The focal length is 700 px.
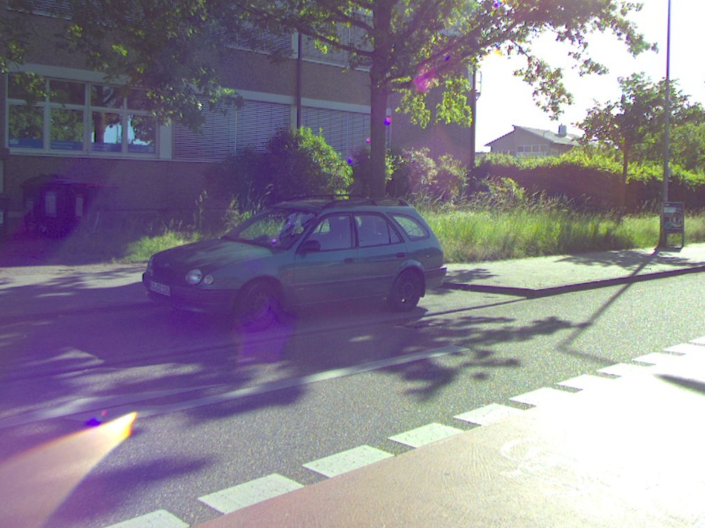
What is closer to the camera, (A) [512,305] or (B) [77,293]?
(B) [77,293]

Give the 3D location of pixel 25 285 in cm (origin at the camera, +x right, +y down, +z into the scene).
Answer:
(-439, 28, 916)

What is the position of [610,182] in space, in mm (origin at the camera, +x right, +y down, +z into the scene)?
(10219, -3183, 28393)

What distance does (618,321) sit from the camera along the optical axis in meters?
8.90

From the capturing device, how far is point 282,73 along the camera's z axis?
79.3 feet

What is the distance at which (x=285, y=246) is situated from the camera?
8083 millimetres

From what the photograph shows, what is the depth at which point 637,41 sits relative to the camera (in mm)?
16661

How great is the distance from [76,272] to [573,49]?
40.2 ft

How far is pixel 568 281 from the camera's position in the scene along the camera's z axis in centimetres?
1197

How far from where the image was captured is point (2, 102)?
17772mm

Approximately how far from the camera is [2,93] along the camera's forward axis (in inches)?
698

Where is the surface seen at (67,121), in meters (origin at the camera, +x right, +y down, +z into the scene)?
(-10.21, -4.92, 24.07)

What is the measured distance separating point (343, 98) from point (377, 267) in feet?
60.8

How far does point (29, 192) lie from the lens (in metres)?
17.0

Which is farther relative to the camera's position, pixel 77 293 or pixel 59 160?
pixel 59 160

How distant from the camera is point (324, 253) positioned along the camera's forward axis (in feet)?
27.3

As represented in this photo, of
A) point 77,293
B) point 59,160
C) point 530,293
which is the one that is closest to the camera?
point 77,293

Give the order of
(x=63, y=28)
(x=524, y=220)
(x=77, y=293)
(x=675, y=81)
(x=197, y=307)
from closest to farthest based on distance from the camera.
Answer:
(x=197, y=307)
(x=77, y=293)
(x=63, y=28)
(x=524, y=220)
(x=675, y=81)

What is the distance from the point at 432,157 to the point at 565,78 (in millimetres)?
7194

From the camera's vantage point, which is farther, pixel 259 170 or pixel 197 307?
pixel 259 170

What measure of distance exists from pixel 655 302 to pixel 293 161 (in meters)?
9.75

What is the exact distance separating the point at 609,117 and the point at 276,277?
1949 centimetres

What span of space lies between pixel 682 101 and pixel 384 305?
58.3ft
